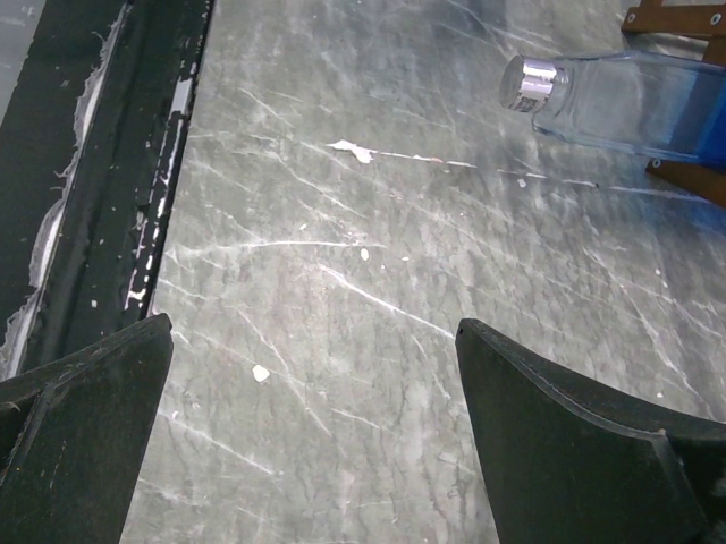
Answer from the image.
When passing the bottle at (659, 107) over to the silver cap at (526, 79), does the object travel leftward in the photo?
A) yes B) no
A) yes
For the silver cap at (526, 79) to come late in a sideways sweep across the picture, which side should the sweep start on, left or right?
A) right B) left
B) left
